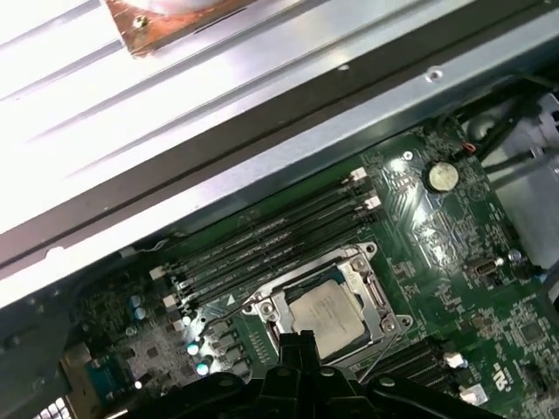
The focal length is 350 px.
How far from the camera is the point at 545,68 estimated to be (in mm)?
238

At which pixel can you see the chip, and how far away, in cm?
[327,309], 23.1 cm

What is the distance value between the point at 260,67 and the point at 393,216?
0.501 feet

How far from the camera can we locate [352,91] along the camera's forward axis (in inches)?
3.63

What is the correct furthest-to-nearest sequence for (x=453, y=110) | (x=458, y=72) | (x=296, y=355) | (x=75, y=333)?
(x=453, y=110)
(x=75, y=333)
(x=296, y=355)
(x=458, y=72)

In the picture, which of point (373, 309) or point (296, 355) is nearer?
point (296, 355)

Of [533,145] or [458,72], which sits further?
[533,145]

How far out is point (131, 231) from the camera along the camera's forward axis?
0.309 feet

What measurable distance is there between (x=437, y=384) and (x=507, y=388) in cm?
5.1

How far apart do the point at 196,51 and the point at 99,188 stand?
0.215m

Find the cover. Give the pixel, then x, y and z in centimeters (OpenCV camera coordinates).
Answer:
[278, 312], at (0.0, 6.7, 23.3)

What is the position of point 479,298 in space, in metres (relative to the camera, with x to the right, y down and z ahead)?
(0.140, 0.059, 0.237)

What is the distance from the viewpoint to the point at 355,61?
9.2 centimetres

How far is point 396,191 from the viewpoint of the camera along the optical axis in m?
0.241

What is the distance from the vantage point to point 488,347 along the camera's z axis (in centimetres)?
23.6

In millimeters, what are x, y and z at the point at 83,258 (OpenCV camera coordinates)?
(-53, 13, 95)

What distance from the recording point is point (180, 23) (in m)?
0.264

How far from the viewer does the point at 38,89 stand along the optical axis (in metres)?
0.272

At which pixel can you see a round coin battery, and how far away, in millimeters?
(443, 175), 235 millimeters

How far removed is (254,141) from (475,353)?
23.3 cm
